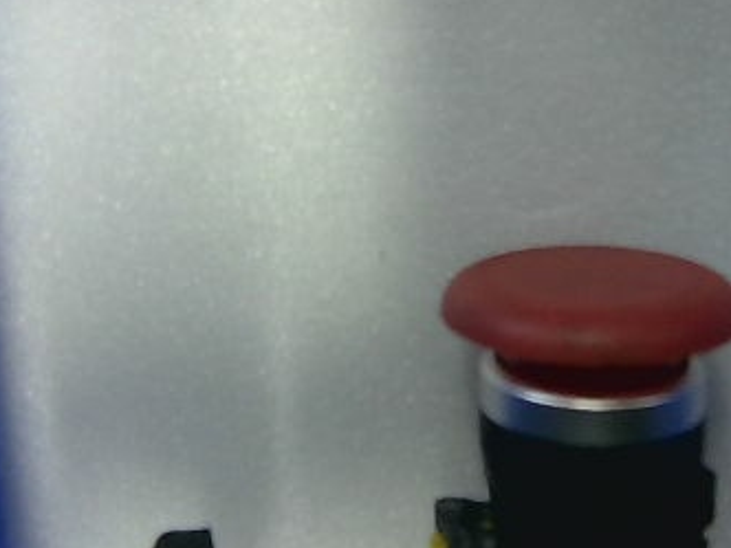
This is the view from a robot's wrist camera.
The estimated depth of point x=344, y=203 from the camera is 15.3 cm.
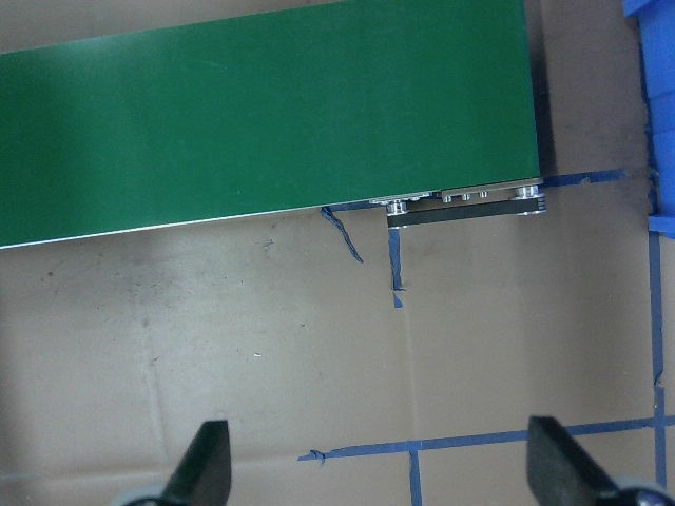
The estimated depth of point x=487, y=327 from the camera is 46.3 cm.
